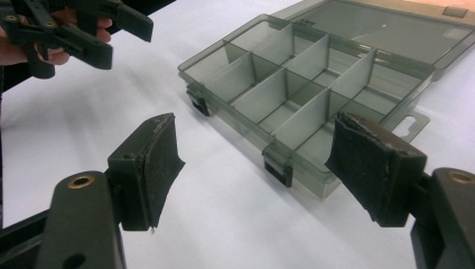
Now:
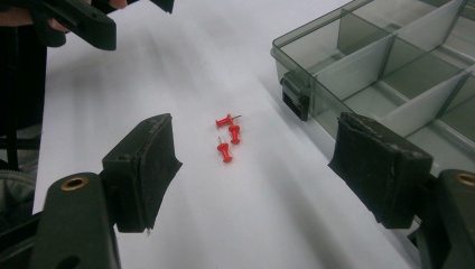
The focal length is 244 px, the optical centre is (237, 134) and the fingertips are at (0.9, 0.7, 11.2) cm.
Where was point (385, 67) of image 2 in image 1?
[257, 73]
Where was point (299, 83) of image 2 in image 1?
[195, 90]
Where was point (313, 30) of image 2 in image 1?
[206, 56]
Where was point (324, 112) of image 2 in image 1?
[219, 110]
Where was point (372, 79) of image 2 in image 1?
[251, 81]
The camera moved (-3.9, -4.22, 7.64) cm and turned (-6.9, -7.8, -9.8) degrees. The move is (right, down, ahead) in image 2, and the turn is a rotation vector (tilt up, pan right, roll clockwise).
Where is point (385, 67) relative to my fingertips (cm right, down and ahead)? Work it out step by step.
In image 1: (257, 73)
Lens distortion: small
Corrected for the turn = (257, 73) rotated by (6.9, 7.8, 9.8) degrees = (306, 46)
Shift in x = 306 - 385 = -79 px
Pixels from centre = 306 - 237 = 69 px
Depth = (focal length * move right - pixels from centre * move ahead) / shift = (244 * (-3.9) - 69 * 7.64) / (-79) = (-951.6 - 527.16) / (-79) = -1478.76 / (-79) = 18.7 cm
Right of the camera ~ 11.5 cm
Down from the camera ~ -5.1 cm
Offset = (right, down, depth) - fingertips = (11.5, -5.1, 18.7) - (0.9, 0.7, 11.2) = (10.6, -5.8, 7.5) cm
Between the fingers? no
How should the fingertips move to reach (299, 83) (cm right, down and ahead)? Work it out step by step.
In image 1: (195, 90)
Lens distortion: small
Corrected for the turn = (195, 90) rotated by (6.9, 7.8, 9.8) degrees = (238, 56)
Shift in x = 238 - 299 = -61 px
Pixels from centre = 238 - 237 = 1 px
Depth = (focal length * move right - pixels from centre * move ahead) / shift = (244 * (-3.9) - 1 * 7.64) / (-61) = (-951.6 - 7.64) / (-61) = -959.24 / (-61) = 15.7 cm
Right of the camera = (x - centre x) * depth / focal length = (299 - 237) * 15.7 / 244 = 4.0 cm
Down from the camera = (y - centre y) * depth / focal length = (83 - 134) * 15.7 / 244 = -3.3 cm
Offset = (right, down, depth) - fingertips = (4.0, -3.3, 15.7) - (0.9, 0.7, 11.2) = (3.1, -4.0, 4.5) cm
Between the fingers? no
